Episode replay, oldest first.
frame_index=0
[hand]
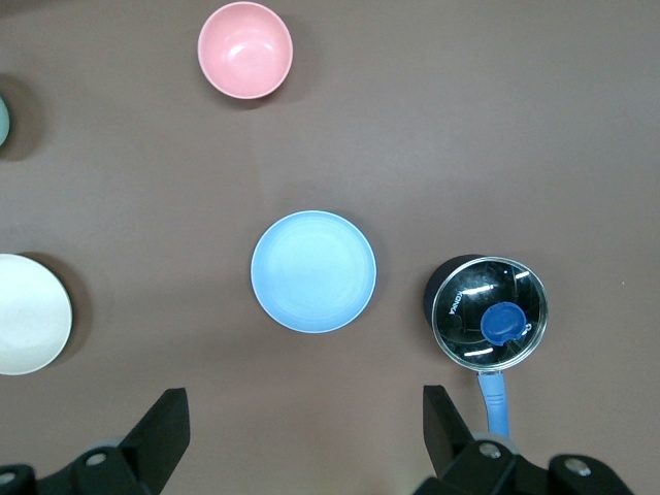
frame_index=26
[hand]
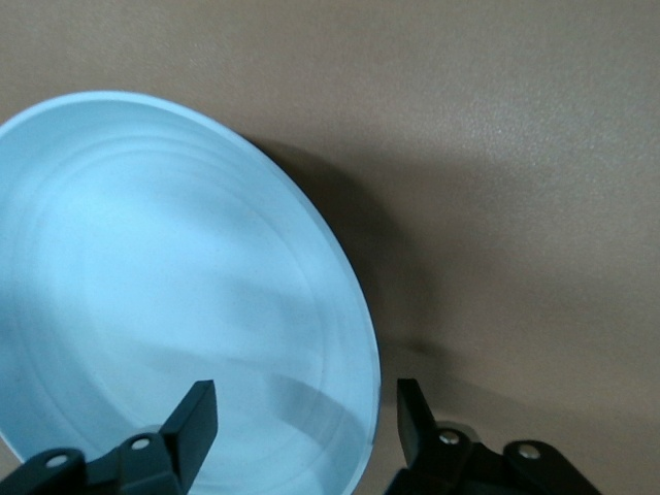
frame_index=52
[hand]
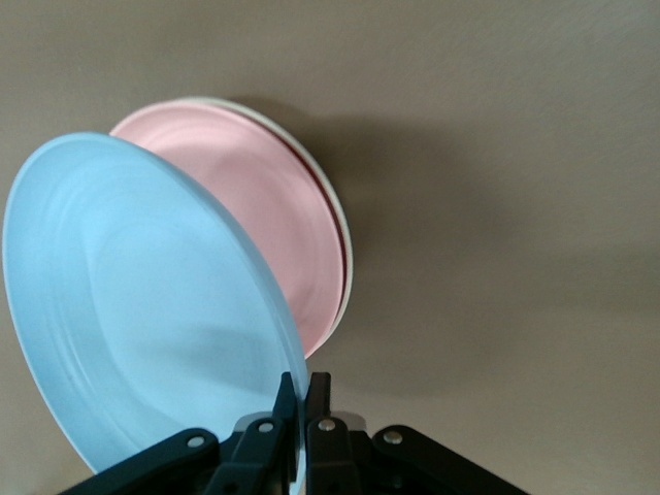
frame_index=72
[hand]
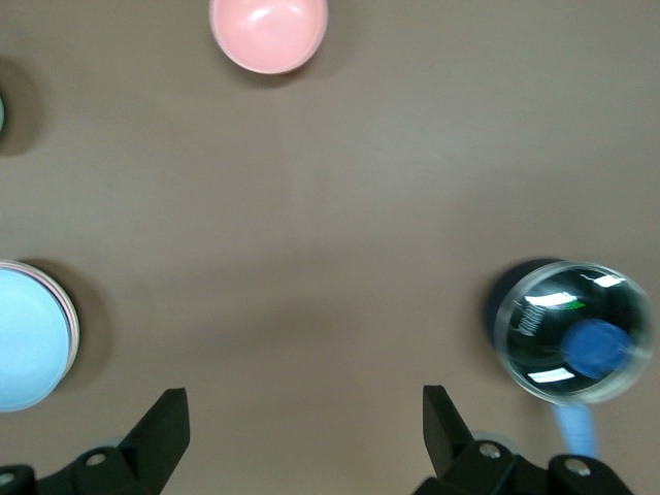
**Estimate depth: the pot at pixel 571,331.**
460 millimetres.

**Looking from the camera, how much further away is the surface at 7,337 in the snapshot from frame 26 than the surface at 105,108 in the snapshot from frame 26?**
42 millimetres.

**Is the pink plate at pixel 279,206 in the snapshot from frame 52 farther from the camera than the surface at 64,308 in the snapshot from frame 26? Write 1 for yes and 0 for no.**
1

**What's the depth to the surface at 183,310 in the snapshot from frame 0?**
669 millimetres.

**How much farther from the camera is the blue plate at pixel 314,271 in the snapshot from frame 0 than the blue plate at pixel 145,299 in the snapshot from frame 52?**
445 millimetres.

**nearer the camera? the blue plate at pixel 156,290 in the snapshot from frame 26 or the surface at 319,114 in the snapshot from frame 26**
The surface at 319,114 in the snapshot from frame 26.

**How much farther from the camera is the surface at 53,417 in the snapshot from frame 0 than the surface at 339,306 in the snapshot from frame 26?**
522 millimetres.

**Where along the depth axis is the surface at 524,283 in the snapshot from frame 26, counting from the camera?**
146 millimetres.

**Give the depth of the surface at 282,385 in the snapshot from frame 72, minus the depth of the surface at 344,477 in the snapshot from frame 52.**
504 millimetres.

